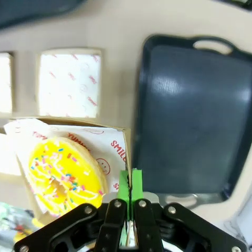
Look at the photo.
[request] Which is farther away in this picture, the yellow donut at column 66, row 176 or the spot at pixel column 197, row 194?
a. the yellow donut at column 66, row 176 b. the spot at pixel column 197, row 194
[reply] b
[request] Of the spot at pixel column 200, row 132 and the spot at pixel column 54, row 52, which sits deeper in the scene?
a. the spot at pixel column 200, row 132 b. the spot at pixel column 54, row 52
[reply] a
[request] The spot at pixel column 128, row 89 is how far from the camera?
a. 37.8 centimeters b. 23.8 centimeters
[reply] a
